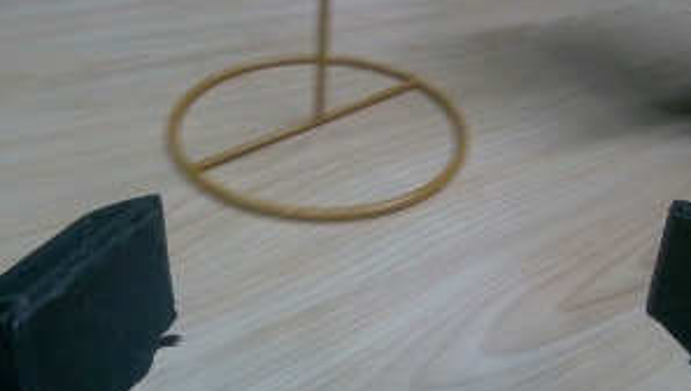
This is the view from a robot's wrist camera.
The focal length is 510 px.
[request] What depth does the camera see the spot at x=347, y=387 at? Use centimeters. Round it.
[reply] 16
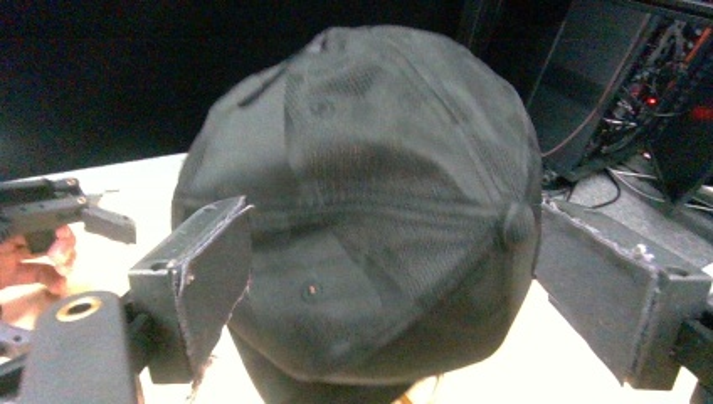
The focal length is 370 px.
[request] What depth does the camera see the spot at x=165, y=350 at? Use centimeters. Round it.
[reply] 7
